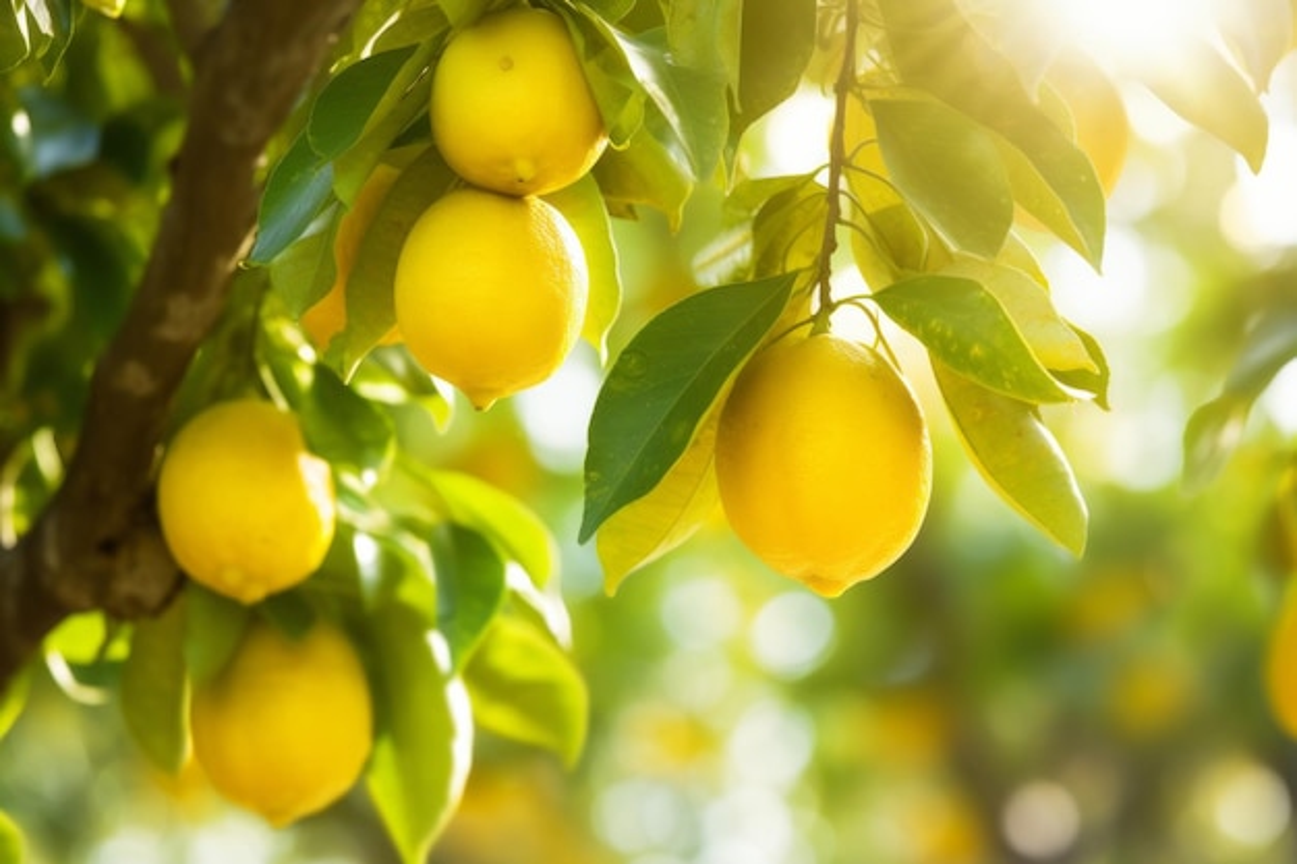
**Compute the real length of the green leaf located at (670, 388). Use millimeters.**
104 millimeters or so.

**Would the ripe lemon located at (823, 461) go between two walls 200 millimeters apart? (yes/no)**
Yes.

